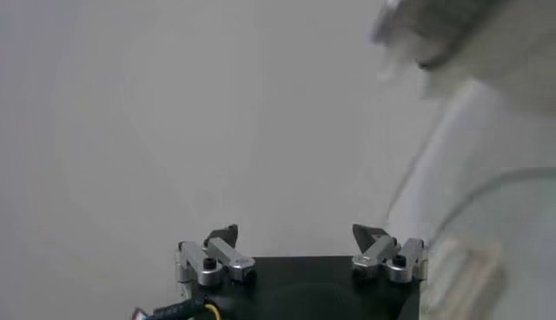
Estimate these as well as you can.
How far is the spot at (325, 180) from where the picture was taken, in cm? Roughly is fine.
Roughly 66 centimeters

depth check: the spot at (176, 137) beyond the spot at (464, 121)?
Yep

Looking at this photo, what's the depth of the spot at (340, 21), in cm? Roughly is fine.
Roughly 61 centimeters

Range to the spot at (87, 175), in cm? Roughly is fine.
Roughly 72 centimeters

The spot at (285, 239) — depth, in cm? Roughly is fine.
Roughly 70 centimeters

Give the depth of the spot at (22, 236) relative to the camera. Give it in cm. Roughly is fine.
Roughly 77 centimeters

